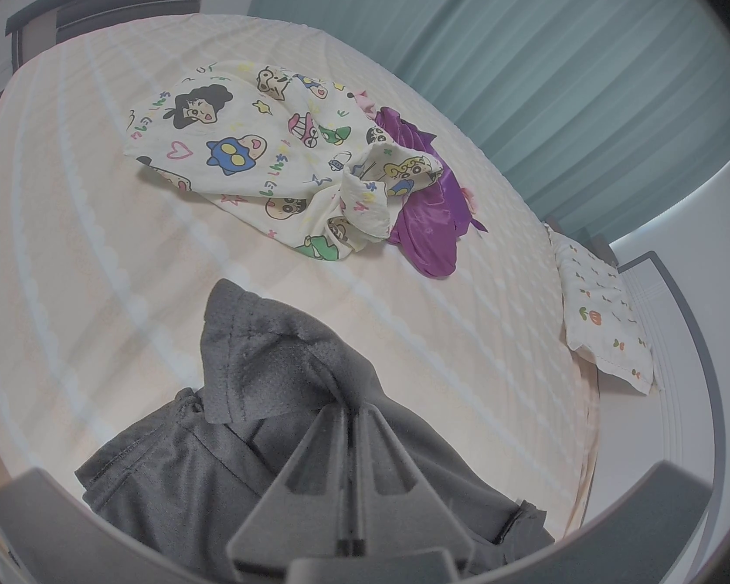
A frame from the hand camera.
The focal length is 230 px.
### Give me the depth of the surface at column 169, row 246.
A. 24cm
B. 8cm
C. 42cm
D. 14cm
D

### What distance separates the surface at column 248, row 478 from the camera?
A. 20cm
B. 11cm
B

### The surface at column 363, row 138 is it farther from camera than the surface at column 221, row 463?
A. No
B. Yes
B

### How far is the surface at column 195, row 176 from me, looking through this camera?
A. 8cm
B. 30cm
C. 15cm
D. 58cm
C

### depth from camera for the surface at column 314, row 171
A. 6cm
B. 21cm
C. 9cm
D. 14cm
B

### Give me the range from the camera to the surface at column 465, row 279.
A. 33cm
B. 81cm
C. 126cm
D. 51cm
A

